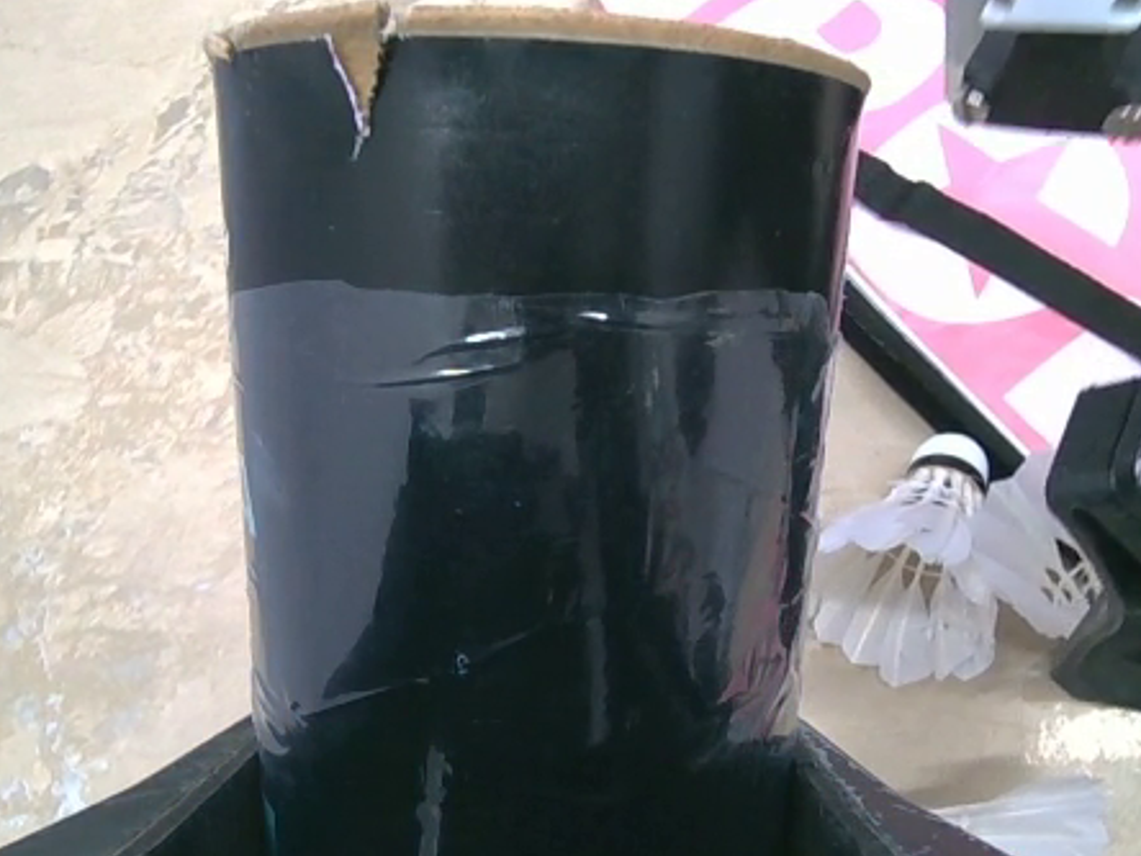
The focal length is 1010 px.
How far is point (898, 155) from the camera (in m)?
0.375
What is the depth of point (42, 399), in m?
0.402
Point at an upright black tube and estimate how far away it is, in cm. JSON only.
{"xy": [525, 456], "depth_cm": 8.6}
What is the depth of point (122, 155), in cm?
44.0
